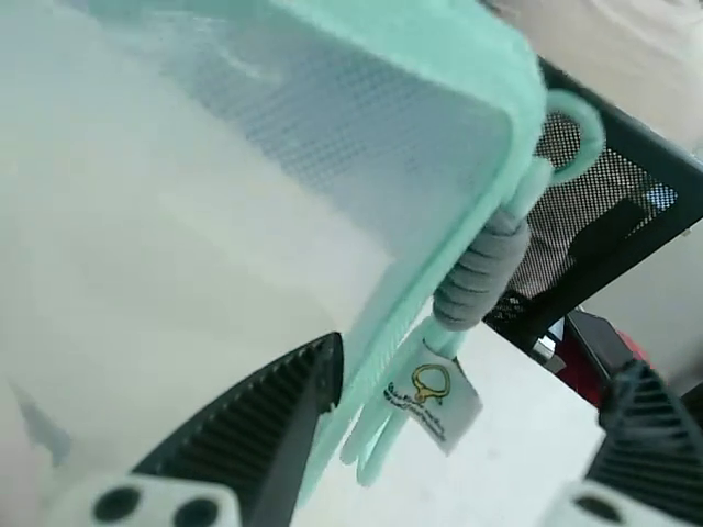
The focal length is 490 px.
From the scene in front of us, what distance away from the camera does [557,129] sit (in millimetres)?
532

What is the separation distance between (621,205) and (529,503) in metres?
0.36

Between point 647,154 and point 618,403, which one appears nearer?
point 618,403

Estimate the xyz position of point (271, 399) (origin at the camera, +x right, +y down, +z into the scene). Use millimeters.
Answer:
(-19, 28, 103)

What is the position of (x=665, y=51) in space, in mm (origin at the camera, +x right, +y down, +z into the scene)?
(356, -252, 585)

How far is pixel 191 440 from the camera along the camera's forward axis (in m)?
0.09

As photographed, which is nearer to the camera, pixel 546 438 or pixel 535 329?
pixel 546 438

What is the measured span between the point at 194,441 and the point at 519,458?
0.31 metres

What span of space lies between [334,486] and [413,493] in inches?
2.00

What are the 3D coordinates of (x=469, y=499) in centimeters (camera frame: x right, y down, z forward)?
(6.3, 14.1, 29.8)

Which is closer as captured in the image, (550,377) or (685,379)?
(550,377)

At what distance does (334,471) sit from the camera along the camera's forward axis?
0.865 feet

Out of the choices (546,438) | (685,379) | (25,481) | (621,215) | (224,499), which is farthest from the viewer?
(685,379)

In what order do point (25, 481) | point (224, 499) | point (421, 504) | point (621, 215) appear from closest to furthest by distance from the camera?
point (224, 499) → point (25, 481) → point (421, 504) → point (621, 215)

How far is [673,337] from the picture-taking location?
180.4 centimetres

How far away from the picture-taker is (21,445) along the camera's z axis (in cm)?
20.1

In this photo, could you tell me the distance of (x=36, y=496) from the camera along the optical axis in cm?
19.0

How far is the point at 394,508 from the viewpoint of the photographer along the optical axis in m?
0.27

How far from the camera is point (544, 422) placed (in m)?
0.39

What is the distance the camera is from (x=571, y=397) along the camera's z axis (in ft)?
1.40

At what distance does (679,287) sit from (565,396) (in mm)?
1588

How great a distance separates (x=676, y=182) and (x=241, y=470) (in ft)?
1.76
